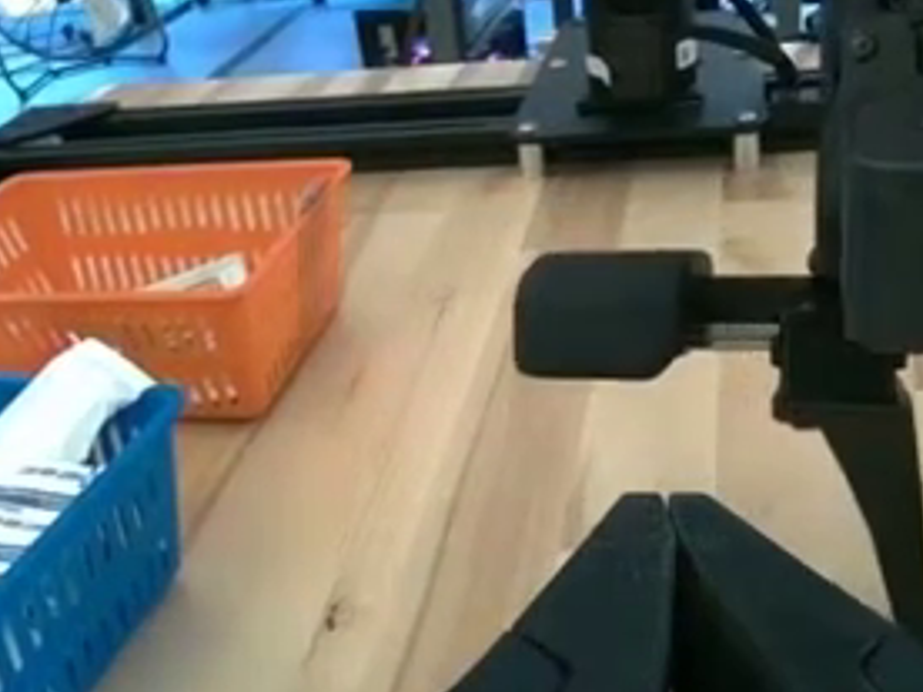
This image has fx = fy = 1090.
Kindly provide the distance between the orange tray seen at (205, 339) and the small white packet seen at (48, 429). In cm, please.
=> Around 8 centimetres
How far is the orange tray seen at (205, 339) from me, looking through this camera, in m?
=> Around 0.36 metres
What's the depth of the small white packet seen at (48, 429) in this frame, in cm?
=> Around 29 centimetres
